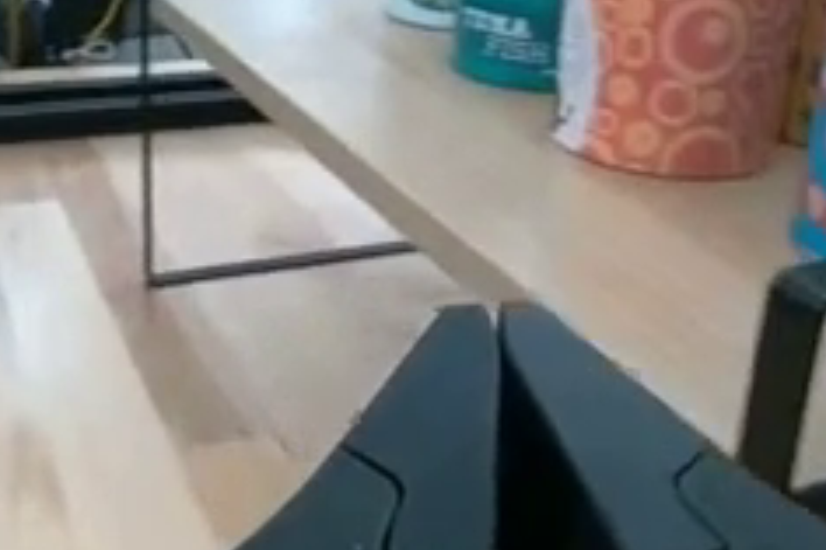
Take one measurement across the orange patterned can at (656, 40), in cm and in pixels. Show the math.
True size ≈ 6.2 cm
Opposite edges: (560, 28), (796, 58)
Size in pixels = sqrt((796 - 560)^2 + (58 - 28)^2) = 238 px
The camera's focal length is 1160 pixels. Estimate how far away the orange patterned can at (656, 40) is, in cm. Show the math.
Depth = focal length * true size / size in pixels = 1160 * 6.2 / 238 = 30.2 cm
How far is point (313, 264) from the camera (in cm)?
56.7
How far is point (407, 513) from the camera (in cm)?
6.6
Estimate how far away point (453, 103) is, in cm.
35.2
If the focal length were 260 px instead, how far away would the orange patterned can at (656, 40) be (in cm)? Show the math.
Depth = focal length * true size / size in pixels = 260 * 6.2 / 238 = 6.8 cm
